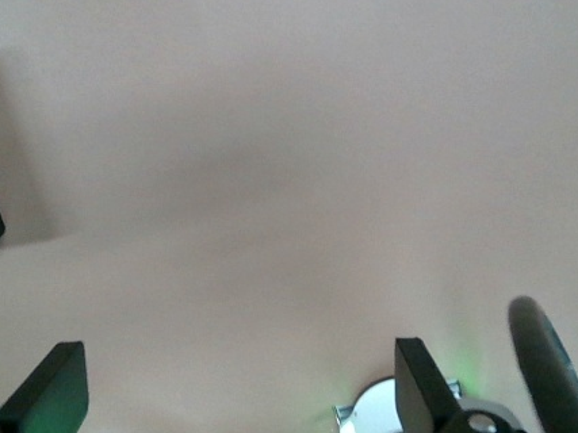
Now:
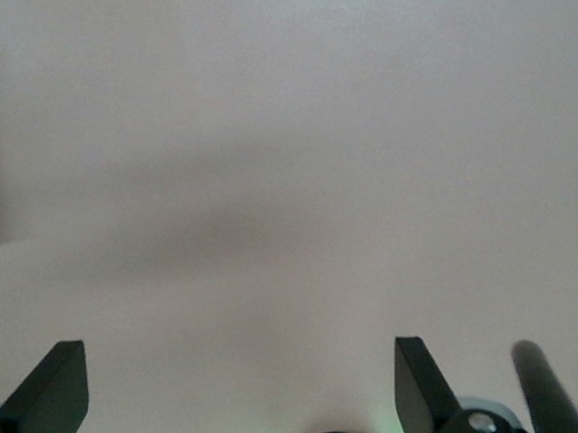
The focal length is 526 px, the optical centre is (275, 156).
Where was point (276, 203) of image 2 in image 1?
[314, 167]
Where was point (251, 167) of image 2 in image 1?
[284, 134]
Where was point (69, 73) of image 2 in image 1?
[89, 64]
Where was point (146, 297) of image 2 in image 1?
[198, 271]
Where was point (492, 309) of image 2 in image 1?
[540, 244]
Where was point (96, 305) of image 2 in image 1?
[151, 284]
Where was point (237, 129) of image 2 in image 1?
[265, 98]
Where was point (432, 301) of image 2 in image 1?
[480, 243]
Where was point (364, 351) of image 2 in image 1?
[416, 297]
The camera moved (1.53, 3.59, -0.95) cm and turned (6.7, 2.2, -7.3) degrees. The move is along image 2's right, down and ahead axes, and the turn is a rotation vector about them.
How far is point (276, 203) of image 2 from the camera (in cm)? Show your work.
Match in image 1: (314, 167)
Lens distortion: small
Corrected for the turn = (314, 167) rotated by (-6.7, -2.2, 7.3) degrees = (288, 232)
Shift in y = 232 − 203 = 29 px
Pixels from centre = 232 − 156 = 76 px
Depth = (focal length × move down − pixels from centre × move ahead) ÷ shift = (526 × 3.59 − 76 × (-0.95)) ÷ 29 = (1888.34 − (-72.2)) ÷ 29 = 1960.54 ÷ 29 = 67.6 cm
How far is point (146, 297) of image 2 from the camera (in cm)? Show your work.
Match in image 1: (198, 271)
Lens distortion: small
Corrected for the turn = (198, 271) rotated by (-6.7, -2.2, 7.3) degrees = (156, 326)
Shift in y = 326 − 297 = 29 px
Pixels from centre = 326 − 156 = 170 px
Depth = (focal length × move down − pixels from centre × move ahead) ÷ shift = (526 × 3.59 − 170 × (-0.95)) ÷ 29 = (1888.34 − (-161.5)) ÷ 29 = 2049.84 ÷ 29 = 70.7 cm
